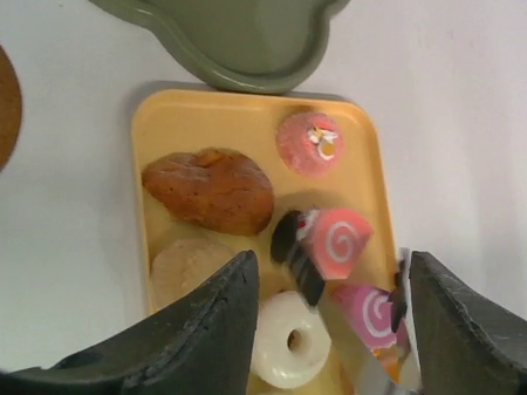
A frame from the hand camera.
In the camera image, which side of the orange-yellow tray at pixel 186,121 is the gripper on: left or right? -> right
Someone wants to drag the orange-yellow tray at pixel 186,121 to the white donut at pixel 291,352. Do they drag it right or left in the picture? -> right
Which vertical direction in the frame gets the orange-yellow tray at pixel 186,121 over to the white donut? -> down
